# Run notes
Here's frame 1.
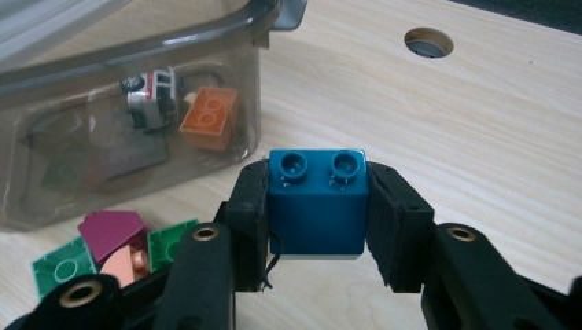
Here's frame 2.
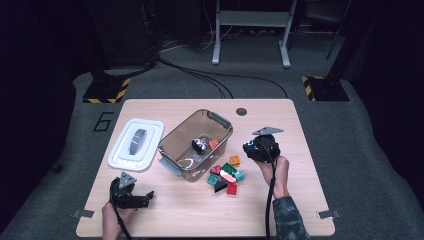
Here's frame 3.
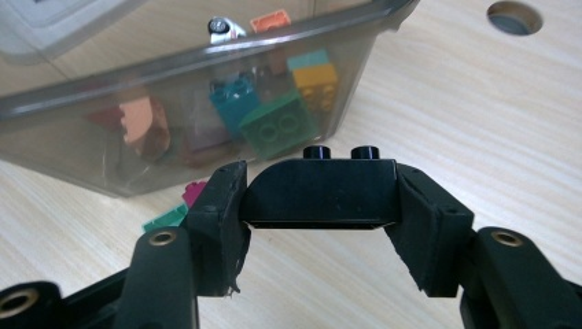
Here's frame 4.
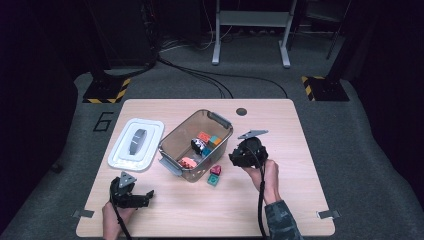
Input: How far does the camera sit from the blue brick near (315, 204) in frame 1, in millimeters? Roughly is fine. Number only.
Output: 86
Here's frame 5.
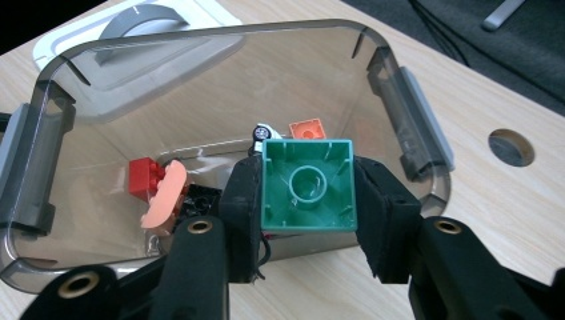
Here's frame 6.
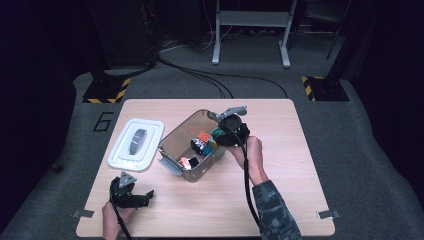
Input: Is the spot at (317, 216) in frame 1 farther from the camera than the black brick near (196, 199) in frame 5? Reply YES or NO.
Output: NO
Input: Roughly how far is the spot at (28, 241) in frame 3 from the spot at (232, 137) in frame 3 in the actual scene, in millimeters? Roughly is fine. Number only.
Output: 176
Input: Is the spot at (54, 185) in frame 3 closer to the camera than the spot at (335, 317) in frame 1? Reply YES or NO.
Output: NO
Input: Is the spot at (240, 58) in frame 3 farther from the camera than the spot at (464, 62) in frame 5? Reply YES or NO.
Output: NO
